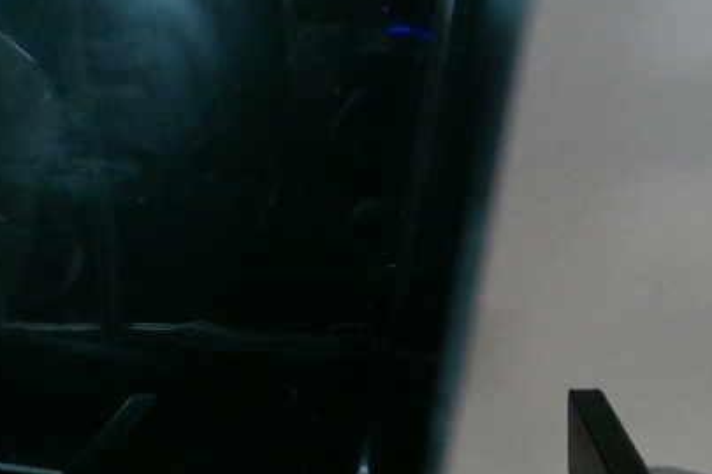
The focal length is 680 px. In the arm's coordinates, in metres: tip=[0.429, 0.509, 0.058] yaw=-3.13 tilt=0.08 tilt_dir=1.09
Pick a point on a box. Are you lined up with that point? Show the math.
Box: pixel (201, 174)
Going straight down, the gripper lands at: (385, 311)
Gap right in the image: about -0.055 m
Gap up in the image: about 0.046 m
Image right, in the arm's axes = (cos(yaw), sin(yaw)) = (cos(-3.13), sin(-3.13)) = (-1.000, -0.012)
Image up, in the arm's axes = (-sin(yaw), cos(yaw)) = (0.012, -1.000)
Move = gap right * image right + gap up * image up = -0.055 * (-1.000, -0.012) + 0.046 * (0.012, -1.000) = (0.056, -0.045) m
Target = tip + move = (0.429, 0.509) + (0.056, -0.045) = (0.485, 0.464) m
Distance to move = sqrt(0.056^2 + (-0.045)^2) = 0.072 m
Lined up (within 0.02 m)? 0.072 >= 0.02, so no
